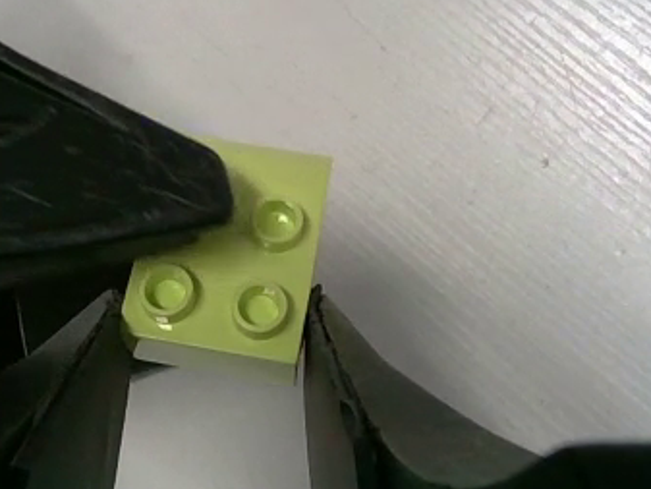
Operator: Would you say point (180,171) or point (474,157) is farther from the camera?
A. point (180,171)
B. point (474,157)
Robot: B
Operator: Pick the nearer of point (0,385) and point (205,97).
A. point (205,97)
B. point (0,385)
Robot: B
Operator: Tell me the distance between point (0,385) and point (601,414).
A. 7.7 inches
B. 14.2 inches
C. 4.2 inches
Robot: A
